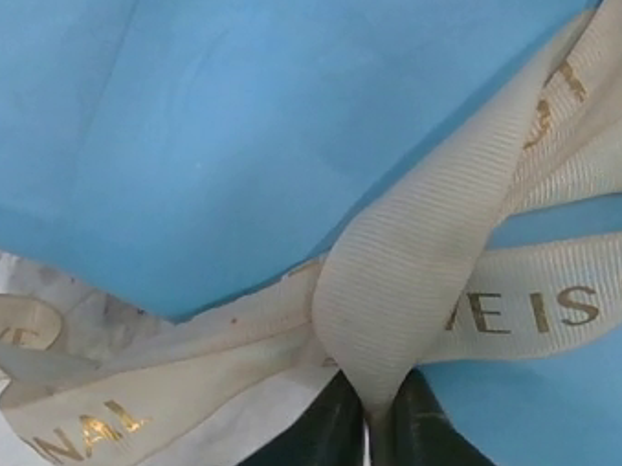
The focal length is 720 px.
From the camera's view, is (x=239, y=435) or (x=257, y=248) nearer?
(x=257, y=248)

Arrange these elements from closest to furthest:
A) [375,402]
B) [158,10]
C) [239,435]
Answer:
[158,10] → [375,402] → [239,435]

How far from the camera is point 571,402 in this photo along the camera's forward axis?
143 millimetres

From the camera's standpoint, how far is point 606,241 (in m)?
0.118

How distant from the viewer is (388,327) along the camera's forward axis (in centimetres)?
12.5

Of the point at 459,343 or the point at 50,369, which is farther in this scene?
the point at 50,369

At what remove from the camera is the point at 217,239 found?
120 millimetres

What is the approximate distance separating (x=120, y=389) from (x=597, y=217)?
0.313 feet

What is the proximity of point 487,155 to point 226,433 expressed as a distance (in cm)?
12.6

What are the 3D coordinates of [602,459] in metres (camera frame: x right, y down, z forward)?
(0.065, 0.051, 0.151)

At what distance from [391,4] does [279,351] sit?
2.50 inches

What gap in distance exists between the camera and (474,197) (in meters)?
0.117

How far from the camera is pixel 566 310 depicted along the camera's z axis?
0.409ft

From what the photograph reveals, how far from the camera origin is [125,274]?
0.416 feet

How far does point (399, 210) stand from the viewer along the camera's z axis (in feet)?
0.392

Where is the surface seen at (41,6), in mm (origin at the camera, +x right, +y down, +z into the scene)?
(-37, -31, 109)

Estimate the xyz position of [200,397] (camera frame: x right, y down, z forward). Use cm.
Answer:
(-2.1, 3.2, 14.0)

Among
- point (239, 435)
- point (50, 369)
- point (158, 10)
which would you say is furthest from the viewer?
point (239, 435)

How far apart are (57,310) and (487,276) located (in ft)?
0.410

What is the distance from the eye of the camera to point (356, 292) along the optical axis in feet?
0.406

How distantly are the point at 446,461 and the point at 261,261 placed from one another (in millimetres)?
49

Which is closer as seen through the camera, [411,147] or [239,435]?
[411,147]

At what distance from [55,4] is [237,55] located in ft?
0.084
